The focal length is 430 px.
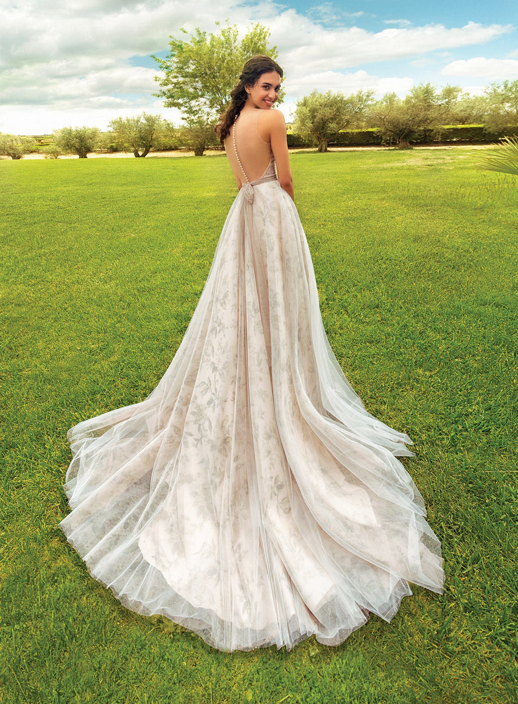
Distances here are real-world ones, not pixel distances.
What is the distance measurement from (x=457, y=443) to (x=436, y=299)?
2974 mm

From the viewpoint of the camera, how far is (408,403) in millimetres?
3807

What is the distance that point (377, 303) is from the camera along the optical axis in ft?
19.0

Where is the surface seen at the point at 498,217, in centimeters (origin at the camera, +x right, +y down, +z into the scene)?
(536, -301, 973)

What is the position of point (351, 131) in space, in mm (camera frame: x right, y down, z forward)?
(6761, -16090, 31609)

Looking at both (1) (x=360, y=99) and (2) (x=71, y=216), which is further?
(1) (x=360, y=99)

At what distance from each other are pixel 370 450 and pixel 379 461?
110 mm

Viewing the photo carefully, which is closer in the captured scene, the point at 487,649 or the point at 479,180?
the point at 487,649

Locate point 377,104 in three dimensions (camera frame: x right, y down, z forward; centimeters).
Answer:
(815, -1698, 2978)

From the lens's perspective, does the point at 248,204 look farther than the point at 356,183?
No

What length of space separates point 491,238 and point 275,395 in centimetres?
757

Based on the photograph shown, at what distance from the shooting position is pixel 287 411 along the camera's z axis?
8.46 feet

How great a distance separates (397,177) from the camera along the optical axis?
1576cm

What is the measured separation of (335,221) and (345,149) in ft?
77.3

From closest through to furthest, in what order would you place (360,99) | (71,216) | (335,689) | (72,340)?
(335,689) → (72,340) → (71,216) → (360,99)

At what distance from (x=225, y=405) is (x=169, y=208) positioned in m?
11.6

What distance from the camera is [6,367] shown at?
471 centimetres

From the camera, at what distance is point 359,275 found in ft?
22.4

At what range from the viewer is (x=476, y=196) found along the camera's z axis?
39.0ft

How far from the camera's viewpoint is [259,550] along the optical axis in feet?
7.68

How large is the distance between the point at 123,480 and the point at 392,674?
1.81 m

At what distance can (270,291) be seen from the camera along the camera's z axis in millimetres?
2535

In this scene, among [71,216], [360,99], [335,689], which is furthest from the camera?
[360,99]
